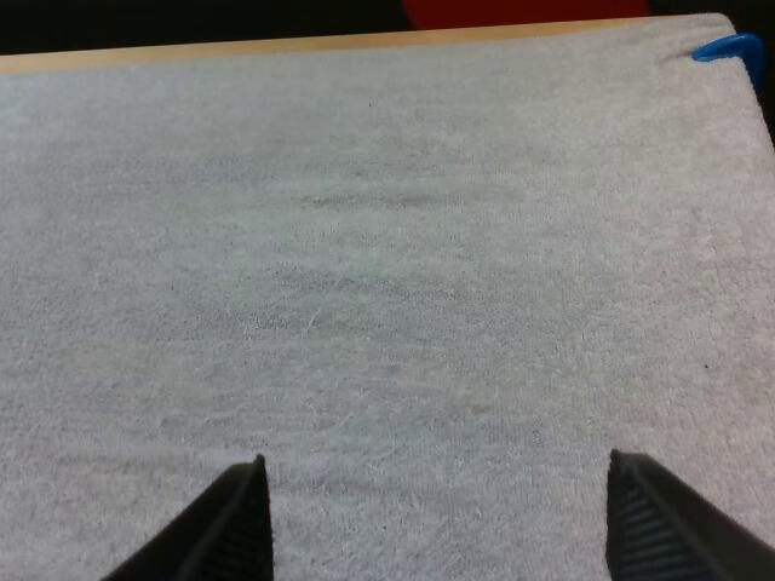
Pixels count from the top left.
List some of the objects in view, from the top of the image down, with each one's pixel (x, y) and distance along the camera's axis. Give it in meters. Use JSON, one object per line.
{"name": "blue plastic clip", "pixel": [746, 46], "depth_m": 0.608}
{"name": "grey cloth", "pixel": [436, 288], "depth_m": 0.465}

